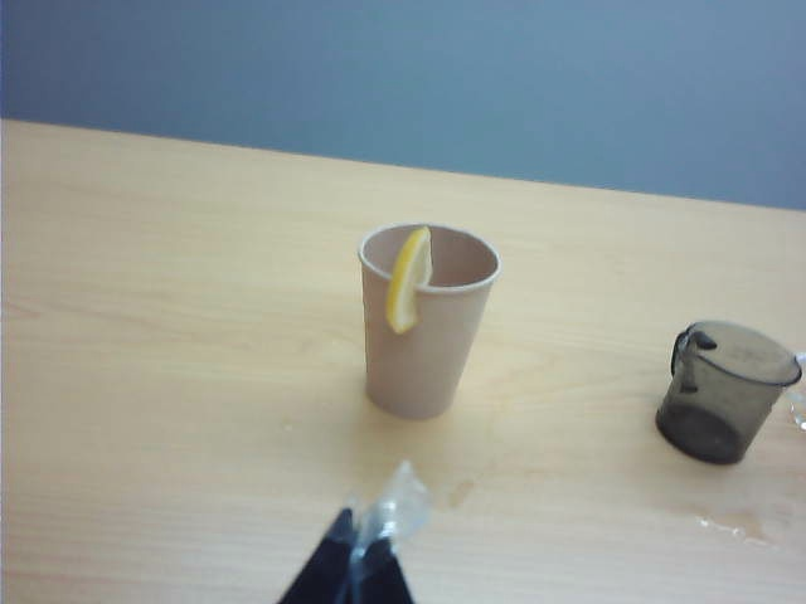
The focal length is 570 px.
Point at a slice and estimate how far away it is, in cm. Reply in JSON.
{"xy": [408, 281], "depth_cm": 24.7}
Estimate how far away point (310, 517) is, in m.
0.26
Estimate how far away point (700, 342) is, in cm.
33.7
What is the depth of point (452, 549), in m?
0.25
